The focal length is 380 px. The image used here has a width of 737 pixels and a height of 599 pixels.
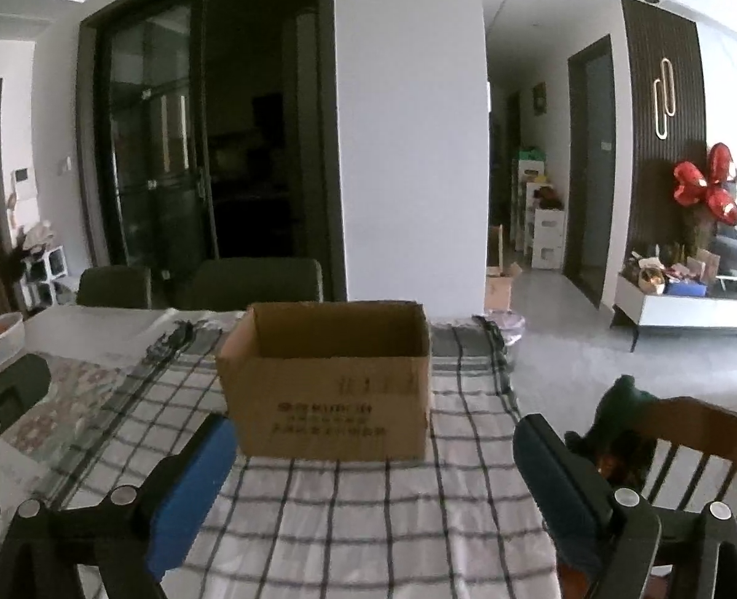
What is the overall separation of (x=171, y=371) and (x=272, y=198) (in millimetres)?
1252

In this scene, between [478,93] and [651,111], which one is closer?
[478,93]

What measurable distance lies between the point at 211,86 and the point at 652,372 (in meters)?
2.759

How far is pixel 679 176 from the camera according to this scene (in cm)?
169.5

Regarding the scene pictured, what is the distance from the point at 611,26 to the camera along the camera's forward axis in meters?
1.678

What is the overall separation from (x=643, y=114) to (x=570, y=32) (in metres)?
1.311

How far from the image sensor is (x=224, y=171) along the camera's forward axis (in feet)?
5.455

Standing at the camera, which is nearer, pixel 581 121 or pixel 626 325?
pixel 626 325

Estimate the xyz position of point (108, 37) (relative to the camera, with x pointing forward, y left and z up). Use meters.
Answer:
(1.380, 1.485, 1.498)

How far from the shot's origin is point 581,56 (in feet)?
7.589

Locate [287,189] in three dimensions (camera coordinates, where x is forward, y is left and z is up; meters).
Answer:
(1.703, 0.378, 0.518)

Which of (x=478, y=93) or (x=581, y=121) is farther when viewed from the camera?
(x=581, y=121)

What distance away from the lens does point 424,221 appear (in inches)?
58.18

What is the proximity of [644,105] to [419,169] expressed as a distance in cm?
169.6

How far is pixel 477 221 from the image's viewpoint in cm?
145.1

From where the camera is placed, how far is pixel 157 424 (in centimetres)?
48.5

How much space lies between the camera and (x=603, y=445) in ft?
1.334
